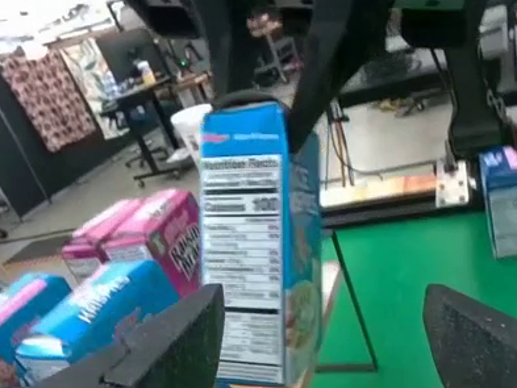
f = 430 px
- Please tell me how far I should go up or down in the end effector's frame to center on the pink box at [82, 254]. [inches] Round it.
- You'd move 3 inches down.
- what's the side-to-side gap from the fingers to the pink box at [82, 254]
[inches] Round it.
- 6 inches to the left.
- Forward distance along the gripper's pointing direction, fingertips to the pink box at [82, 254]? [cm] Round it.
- 19 centimetres ahead.
